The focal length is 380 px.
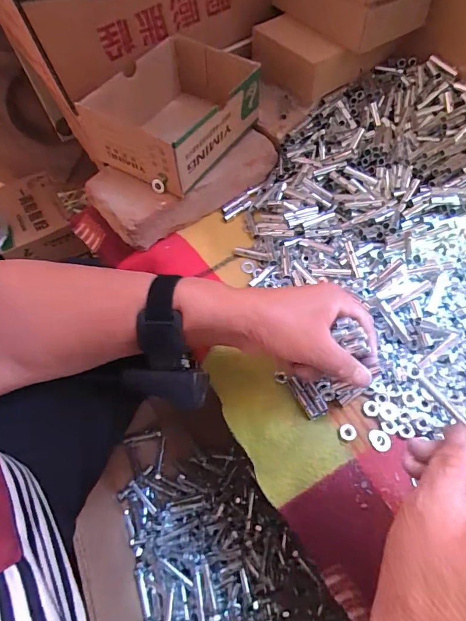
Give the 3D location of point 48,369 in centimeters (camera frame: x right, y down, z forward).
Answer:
(-15.2, 4.8, 33.0)

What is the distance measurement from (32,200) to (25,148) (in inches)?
11.11

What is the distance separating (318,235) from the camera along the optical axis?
458 millimetres

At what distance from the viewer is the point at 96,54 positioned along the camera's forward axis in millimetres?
450

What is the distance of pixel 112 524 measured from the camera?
49.9cm

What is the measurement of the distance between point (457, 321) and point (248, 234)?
0.256 m

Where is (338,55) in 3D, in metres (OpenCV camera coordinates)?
(0.132, -0.318, 0.457)

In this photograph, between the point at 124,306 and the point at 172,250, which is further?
the point at 172,250

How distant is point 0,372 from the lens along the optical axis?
0.324 meters

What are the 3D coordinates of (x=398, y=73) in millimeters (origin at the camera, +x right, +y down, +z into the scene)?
(231, -331, 508)

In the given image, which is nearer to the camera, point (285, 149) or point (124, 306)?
point (124, 306)

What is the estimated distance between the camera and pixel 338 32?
0.473 m

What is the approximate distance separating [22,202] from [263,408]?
0.647m

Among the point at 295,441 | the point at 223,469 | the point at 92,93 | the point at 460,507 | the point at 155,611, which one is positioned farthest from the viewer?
the point at 223,469

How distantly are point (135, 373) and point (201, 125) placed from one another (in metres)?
0.264

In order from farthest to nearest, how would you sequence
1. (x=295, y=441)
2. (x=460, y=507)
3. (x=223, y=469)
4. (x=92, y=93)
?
(x=223, y=469)
(x=92, y=93)
(x=295, y=441)
(x=460, y=507)

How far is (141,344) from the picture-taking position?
317mm

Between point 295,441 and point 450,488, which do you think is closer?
point 450,488

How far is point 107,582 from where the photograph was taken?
16.69 inches

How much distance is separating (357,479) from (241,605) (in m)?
0.255

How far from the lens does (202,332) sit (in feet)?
1.019

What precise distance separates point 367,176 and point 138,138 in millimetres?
280

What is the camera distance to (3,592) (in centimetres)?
24.6
